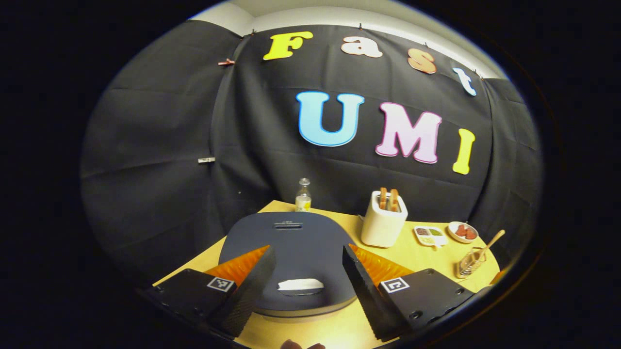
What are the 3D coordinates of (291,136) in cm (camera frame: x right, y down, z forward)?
(-11.6, -23.4, 75.5)

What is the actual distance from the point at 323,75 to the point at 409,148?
1.986 feet

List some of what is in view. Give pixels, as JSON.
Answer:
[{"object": "closed rice cooker", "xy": [291, 242]}]

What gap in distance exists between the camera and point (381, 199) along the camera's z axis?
485 mm

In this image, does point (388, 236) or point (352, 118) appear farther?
point (352, 118)

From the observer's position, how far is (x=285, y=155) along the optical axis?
783mm

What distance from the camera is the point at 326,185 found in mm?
788

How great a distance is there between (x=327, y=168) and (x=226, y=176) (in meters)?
0.596

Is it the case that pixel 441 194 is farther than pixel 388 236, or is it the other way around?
pixel 441 194

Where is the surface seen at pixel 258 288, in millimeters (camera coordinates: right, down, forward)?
(-40, 91, 80)

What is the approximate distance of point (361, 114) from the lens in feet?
2.190

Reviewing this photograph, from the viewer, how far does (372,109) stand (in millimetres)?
650

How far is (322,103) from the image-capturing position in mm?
687

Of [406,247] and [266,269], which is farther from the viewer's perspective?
[406,247]

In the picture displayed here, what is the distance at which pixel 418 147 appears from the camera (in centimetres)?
64.6

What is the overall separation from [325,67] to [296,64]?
168mm

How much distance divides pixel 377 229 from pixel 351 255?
390 millimetres

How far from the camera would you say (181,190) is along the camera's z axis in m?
0.568
